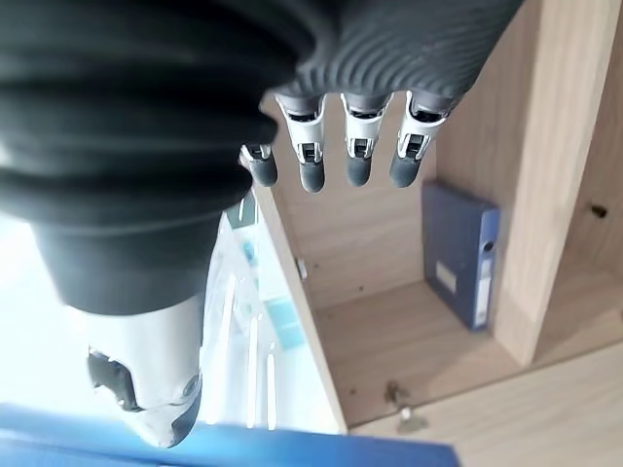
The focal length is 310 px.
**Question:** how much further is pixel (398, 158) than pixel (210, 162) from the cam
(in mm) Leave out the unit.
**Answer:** 122

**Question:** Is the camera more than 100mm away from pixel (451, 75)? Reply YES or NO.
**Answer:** NO.

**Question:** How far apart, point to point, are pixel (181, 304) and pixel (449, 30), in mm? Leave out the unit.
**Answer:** 80

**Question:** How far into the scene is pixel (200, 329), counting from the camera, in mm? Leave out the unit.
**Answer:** 73

